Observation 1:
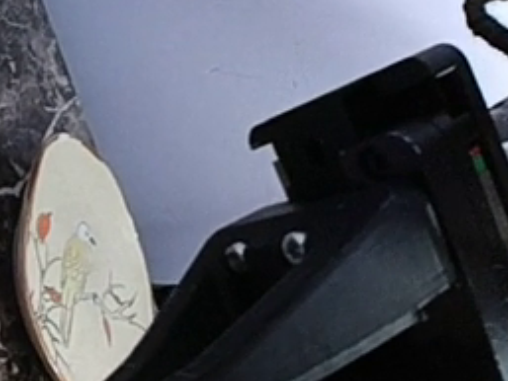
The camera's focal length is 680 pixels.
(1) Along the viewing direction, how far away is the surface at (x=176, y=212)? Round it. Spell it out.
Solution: Sixty-seven centimetres
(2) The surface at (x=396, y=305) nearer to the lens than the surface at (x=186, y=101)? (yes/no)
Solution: Yes
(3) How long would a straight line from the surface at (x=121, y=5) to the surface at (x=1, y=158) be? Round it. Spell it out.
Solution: Twenty-four centimetres
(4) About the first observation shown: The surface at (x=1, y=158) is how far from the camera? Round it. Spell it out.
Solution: Thirty-nine centimetres
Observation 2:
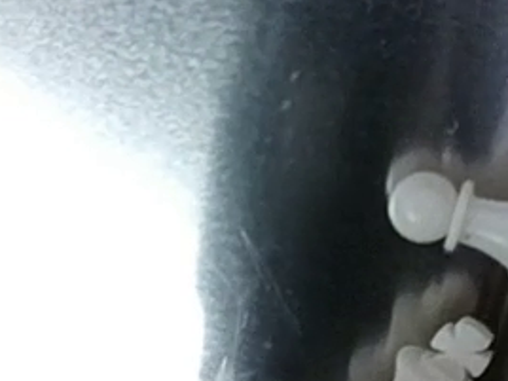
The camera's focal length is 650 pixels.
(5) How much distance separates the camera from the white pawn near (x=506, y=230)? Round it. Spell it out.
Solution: Seven centimetres
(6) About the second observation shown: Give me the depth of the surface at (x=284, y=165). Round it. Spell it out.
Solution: Eight centimetres
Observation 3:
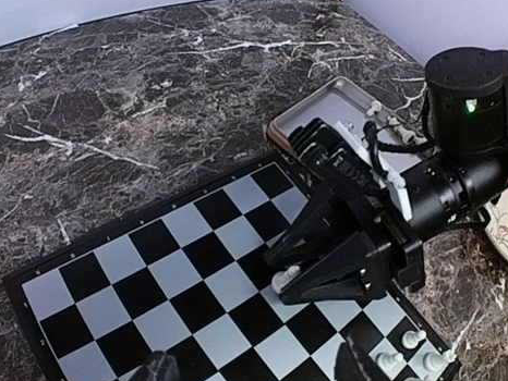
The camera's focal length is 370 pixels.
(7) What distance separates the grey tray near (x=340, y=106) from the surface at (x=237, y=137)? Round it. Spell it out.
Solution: Sixteen centimetres
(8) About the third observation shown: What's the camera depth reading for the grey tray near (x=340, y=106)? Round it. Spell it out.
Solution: Forty-seven centimetres
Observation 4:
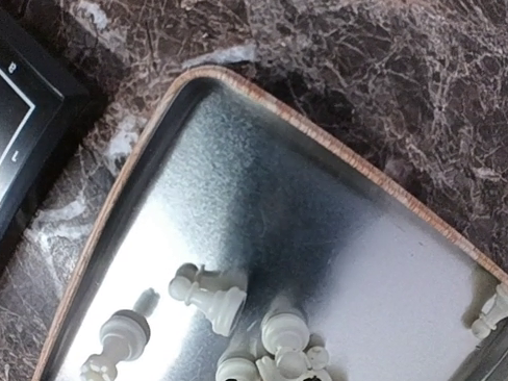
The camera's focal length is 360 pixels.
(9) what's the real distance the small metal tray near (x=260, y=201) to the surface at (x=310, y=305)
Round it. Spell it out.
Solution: Four centimetres
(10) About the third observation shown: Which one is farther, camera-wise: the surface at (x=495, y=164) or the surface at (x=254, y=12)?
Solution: The surface at (x=254, y=12)
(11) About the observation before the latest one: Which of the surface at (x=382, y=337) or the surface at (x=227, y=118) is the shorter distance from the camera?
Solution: The surface at (x=382, y=337)
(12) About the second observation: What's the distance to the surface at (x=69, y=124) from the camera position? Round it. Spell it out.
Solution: Eight centimetres
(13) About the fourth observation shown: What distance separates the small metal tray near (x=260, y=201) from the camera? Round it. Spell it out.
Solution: Eleven centimetres
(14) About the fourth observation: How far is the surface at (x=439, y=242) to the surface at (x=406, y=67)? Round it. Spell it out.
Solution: Six centimetres
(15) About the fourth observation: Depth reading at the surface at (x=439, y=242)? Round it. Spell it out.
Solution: Eleven centimetres
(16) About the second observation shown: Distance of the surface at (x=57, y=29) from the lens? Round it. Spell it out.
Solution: Eight centimetres
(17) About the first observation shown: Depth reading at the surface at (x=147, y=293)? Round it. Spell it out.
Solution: Fifty-three centimetres
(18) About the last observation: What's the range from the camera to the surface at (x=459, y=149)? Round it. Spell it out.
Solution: Eleven centimetres
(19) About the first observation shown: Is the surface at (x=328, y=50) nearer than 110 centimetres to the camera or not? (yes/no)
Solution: Yes
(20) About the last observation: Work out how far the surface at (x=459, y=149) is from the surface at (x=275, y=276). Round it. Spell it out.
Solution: Eight centimetres
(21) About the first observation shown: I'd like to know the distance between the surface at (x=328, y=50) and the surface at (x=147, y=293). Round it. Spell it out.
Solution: Twenty-seven centimetres
